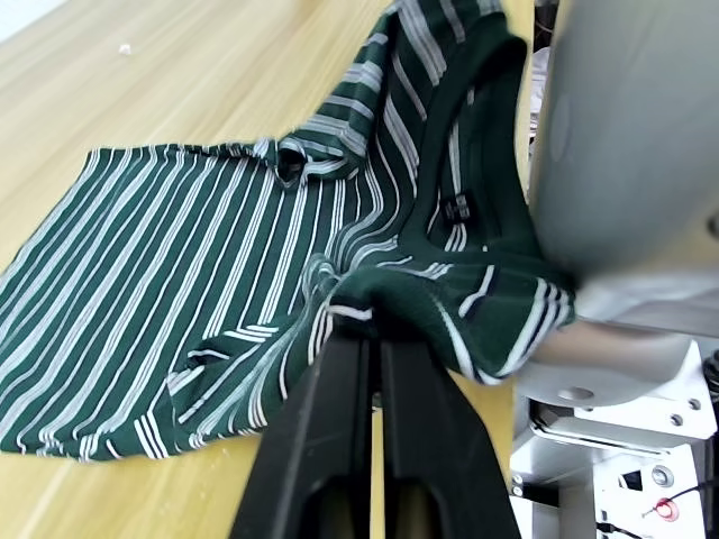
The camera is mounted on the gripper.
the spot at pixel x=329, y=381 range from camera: 6.6 centimetres
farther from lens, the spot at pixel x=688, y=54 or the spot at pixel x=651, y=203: The spot at pixel x=651, y=203
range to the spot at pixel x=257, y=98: 39.1 centimetres
